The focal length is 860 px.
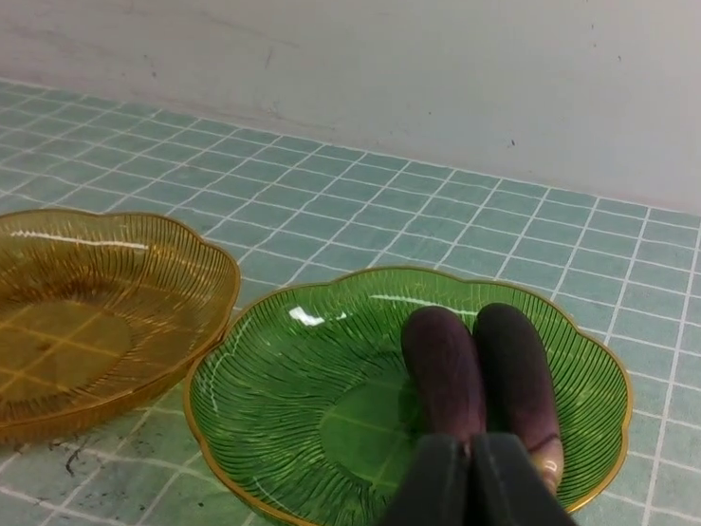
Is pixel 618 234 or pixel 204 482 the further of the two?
pixel 618 234

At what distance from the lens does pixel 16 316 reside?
2.017 feet

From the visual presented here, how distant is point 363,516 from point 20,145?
614mm

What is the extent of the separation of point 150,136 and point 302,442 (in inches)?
20.35

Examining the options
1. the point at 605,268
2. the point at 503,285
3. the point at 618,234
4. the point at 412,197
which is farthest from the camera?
the point at 412,197

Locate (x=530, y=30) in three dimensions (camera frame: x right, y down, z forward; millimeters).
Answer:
(167, -215, 788)

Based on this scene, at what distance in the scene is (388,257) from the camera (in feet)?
2.321

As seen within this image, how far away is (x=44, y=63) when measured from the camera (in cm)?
105.6

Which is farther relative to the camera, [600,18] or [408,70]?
[408,70]

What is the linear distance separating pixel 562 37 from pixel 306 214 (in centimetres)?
28.5

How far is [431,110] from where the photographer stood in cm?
87.0

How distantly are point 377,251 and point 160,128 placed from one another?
0.346 metres

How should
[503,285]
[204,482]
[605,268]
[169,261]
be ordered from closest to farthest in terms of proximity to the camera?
[204,482]
[503,285]
[169,261]
[605,268]

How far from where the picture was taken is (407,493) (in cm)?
9.6

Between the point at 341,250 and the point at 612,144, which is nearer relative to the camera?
the point at 341,250

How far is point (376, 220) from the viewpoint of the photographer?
0.765 metres

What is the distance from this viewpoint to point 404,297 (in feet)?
1.927

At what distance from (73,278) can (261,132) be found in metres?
0.354

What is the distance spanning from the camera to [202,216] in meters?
0.765

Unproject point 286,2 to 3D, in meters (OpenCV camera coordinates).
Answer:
(-0.063, -0.263, 0.886)

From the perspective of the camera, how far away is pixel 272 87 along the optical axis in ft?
3.079

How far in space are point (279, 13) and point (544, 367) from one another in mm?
534

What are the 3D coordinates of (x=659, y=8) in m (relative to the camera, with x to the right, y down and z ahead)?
(0.267, -0.221, 0.728)
